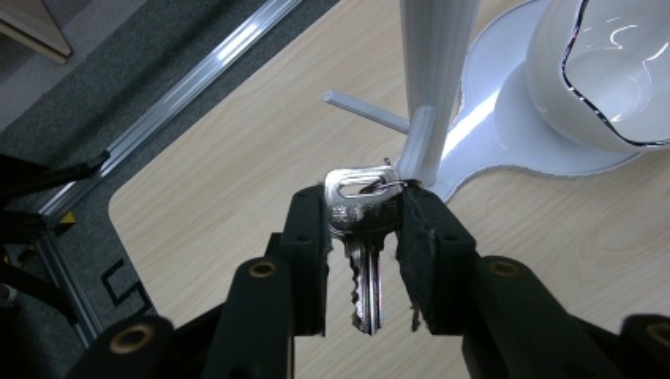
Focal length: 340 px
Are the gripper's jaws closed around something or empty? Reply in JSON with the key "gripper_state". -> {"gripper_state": "closed around something"}
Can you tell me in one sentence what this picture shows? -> A black gripper holds a silver metal key above a pale wooden table, next to a white stand with a peg and a white cup-like vessel with a dark, shiny wavy rim.
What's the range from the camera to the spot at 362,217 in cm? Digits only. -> 10.8
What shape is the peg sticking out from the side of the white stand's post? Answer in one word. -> Cylindrical
